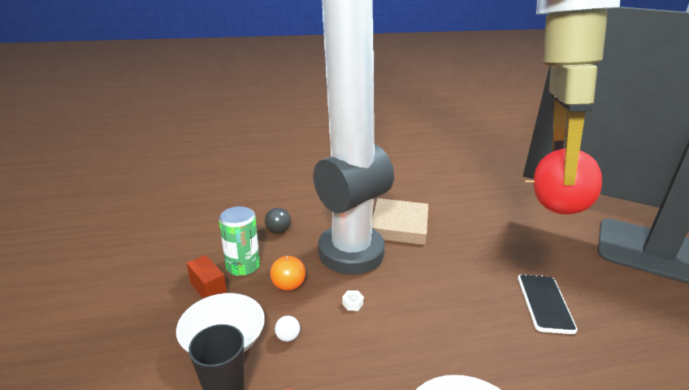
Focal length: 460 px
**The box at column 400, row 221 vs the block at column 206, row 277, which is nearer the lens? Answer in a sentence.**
From the camera's viewpoint, the closer of the box at column 400, row 221 and the block at column 206, row 277 is the block.

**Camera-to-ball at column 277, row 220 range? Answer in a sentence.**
The distance between the camera and the ball at column 277, row 220 comes out to 975 millimeters.

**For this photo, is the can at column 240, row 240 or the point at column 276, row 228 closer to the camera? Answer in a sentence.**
Measured from the camera, the closer of the can at column 240, row 240 and the point at column 276, row 228 is the can at column 240, row 240.

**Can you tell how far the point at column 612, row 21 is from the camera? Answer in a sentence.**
Relative to the camera, the point at column 612, row 21 sits at a depth of 828 millimeters.

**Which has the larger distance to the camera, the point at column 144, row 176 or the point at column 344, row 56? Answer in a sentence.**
When the point at column 144, row 176 and the point at column 344, row 56 are compared by camera distance, the farther is the point at column 144, row 176.

